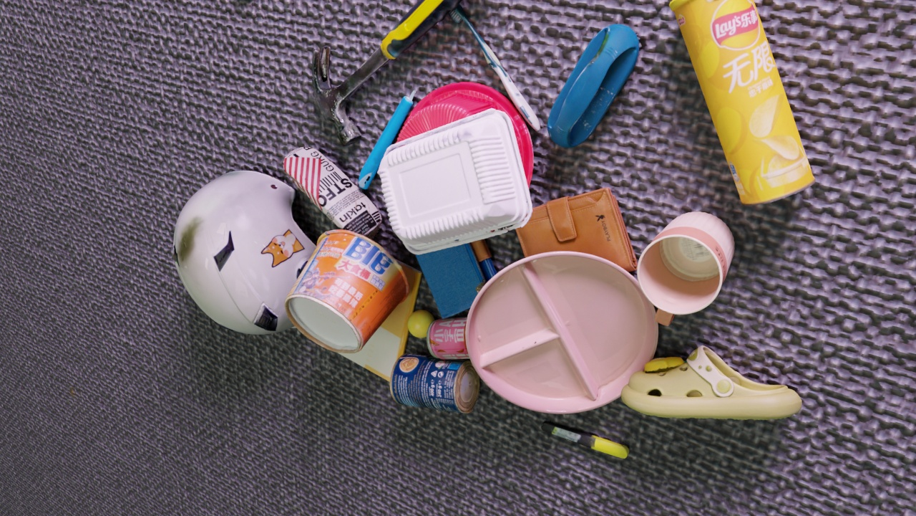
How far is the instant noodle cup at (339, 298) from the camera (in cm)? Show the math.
Edge pixels: (380, 245), (304, 335)
Actual span ≈ 16.1 cm
Apparent span = √((380 - 304)² + (335 - 245)²) = 118 px
Focal length ≈ 660 px
Depth = focal length · actual span / apparent span = 660 · 16.1 / 118 = 90.1 cm
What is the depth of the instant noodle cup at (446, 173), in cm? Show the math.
Edge pixels: (384, 200), (523, 164)
Actual span ≈ 16.2 cm
Apparent span = √((523 - 384)² + (200 - 164)²) = 144 px
Depth = focal length · actual span / apparent span = 660 · 16.2 / 144 = 74.2 cm
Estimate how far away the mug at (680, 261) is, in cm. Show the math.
Edge pixels: (638, 283), (734, 239)
Actual span ≈ 11.2 cm
Apparent span = √((734 - 638)² + (283 - 239)²) = 106 px
Depth = focal length · actual span / apparent span = 660 · 11.2 / 106 = 69.7 cm
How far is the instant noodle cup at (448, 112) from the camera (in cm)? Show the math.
Edge pixels: (403, 124), (533, 168)
Actual span ≈ 16.8 cm
Apparent span = √((533 - 403)² + (168 - 124)²) = 137 px
Depth = focal length · actual span / apparent span = 660 · 16.8 / 137 = 80.9 cm
